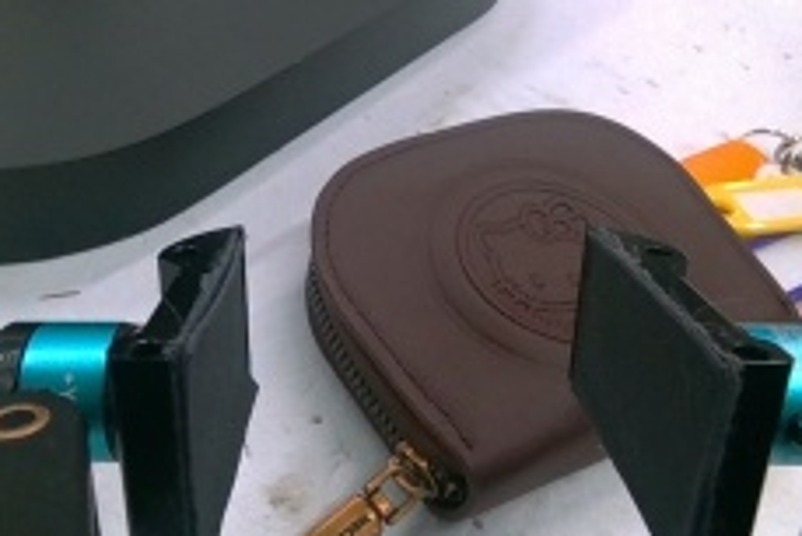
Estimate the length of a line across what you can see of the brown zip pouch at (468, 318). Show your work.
Physical size ~ 8.4 cm
Endpoints: (388, 148), (546, 481)
Size in the image = sqrt((546 - 388)**2 + (481 - 148)**2) = 369 px
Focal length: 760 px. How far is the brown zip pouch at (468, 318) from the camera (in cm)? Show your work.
Depth = focal length * physical size / size in the image = 760 * 8.4 / 369 = 17.3 cm
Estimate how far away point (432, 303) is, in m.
0.159
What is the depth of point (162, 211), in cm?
19.0
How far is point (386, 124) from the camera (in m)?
0.234
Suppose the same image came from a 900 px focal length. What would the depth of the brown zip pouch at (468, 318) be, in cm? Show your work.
Depth = focal length * physical size / size in the image = 900 * 8.4 / 369 = 20.5 cm
